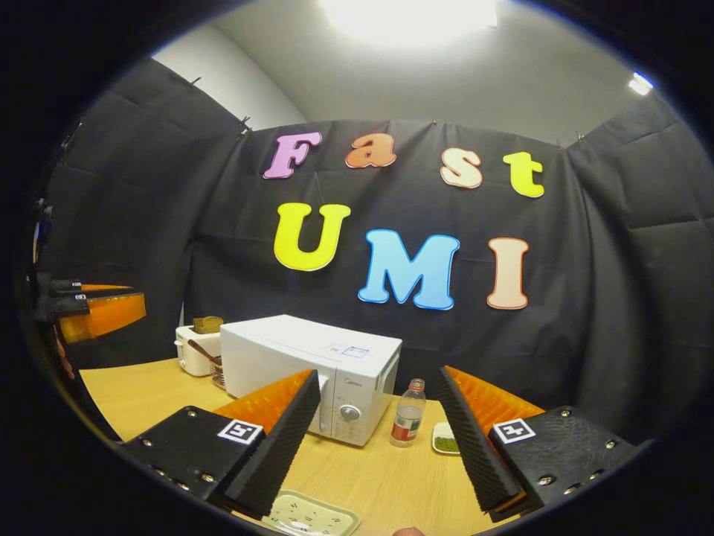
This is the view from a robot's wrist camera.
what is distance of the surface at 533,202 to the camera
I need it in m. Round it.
0.70m
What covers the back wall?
Black fabric with colourful letters
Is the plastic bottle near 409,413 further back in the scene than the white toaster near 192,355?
no
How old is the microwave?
The photo can't show how old the microwave is.
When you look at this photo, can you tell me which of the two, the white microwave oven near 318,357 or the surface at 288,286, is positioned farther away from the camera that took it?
the surface at 288,286
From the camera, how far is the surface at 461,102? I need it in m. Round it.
1.50m
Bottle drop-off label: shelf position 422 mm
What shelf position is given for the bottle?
422 mm
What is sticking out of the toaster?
A slice of bread
